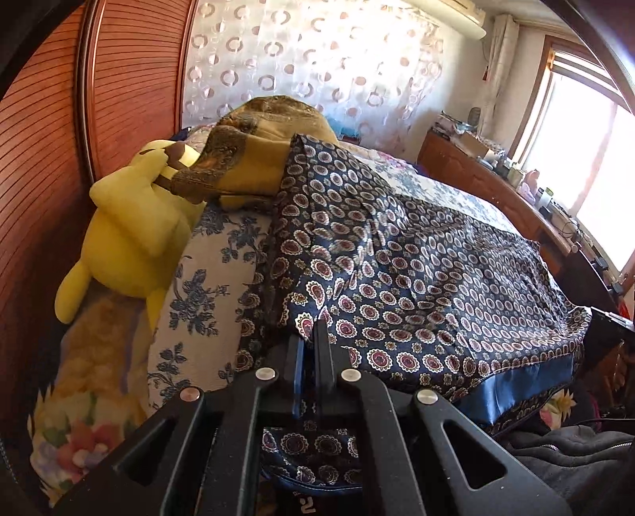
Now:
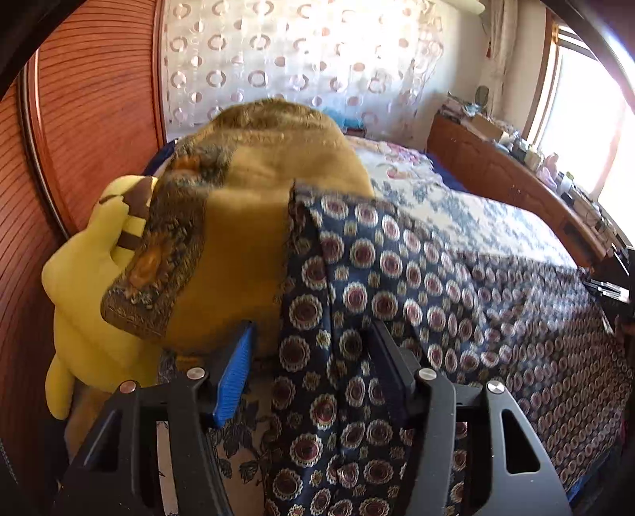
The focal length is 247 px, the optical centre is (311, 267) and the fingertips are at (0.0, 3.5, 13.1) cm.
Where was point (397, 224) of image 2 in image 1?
[345, 165]
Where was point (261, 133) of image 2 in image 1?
[276, 115]
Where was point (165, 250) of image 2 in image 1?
[219, 158]
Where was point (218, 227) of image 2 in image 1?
[252, 149]
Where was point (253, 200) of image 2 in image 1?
[272, 141]
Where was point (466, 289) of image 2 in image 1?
[392, 209]
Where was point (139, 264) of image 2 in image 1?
[199, 165]
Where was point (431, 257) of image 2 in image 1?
[364, 186]
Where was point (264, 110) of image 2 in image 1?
[277, 103]
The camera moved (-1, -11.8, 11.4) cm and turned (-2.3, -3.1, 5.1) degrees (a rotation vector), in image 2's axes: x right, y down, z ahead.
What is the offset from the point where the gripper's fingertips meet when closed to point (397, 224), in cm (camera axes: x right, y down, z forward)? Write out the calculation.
Match in image 1: (345, 165)
Lens distortion: too large to triangulate
Depth by eye ≈ 13.7 cm
Right of the camera ≈ 5.0 cm
Down from the camera ≈ -2.5 cm
Offset = (right, down, depth) - fingertips = (5.0, -2.5, 13.7) - (0.0, 3.5, 13.1) = (5.0, -6.0, 0.6) cm
If I closed now, would that point be between the fingertips? no
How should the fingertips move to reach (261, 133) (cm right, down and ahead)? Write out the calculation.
Match in image 1: (276, 115)
Lens distortion: too large to triangulate
Depth by eye ≈ 22.2 cm
Right of the camera ≈ -5.1 cm
Down from the camera ≈ -13.7 cm
Offset = (right, down, depth) - fingertips = (-5.1, -13.7, 22.2) - (0.0, 3.5, 13.1) = (-5.1, -17.2, 9.1) cm
If I closed now, would that point be between the fingertips? no
